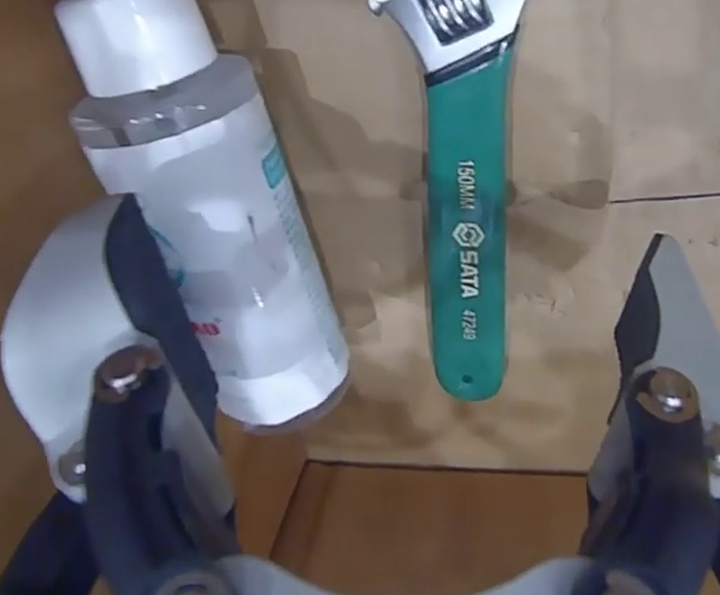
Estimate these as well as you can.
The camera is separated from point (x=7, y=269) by 0.126 m.
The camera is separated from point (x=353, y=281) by 0.178 m.
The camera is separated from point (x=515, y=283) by 0.162 m.
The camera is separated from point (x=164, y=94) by 0.121 m.
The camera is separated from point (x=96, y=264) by 0.108 m.
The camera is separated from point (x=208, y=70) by 0.124 m.
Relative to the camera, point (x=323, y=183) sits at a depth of 0.157 m.
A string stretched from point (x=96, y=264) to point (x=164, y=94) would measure 0.039 m.
